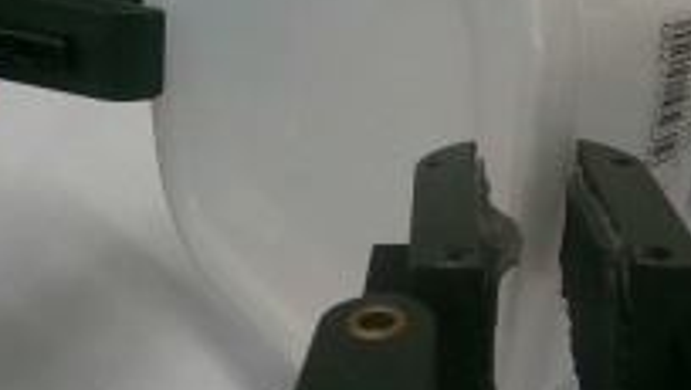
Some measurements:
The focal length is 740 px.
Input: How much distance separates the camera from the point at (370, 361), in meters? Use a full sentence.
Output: Relative to the camera, the point at (370, 361) sits at a depth of 0.064 m.
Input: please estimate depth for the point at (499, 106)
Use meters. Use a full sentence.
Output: The distance between the lens and the point at (499, 106) is 0.103 m.
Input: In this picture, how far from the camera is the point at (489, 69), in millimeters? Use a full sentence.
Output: In camera coordinates, the point at (489, 69) has a depth of 104 mm.
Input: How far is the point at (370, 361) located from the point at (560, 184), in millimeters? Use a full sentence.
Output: The actual distance between the point at (370, 361) and the point at (560, 184) is close to 51 mm.
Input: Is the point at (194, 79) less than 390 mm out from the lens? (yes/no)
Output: yes
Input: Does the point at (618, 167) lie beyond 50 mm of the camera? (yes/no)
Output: yes
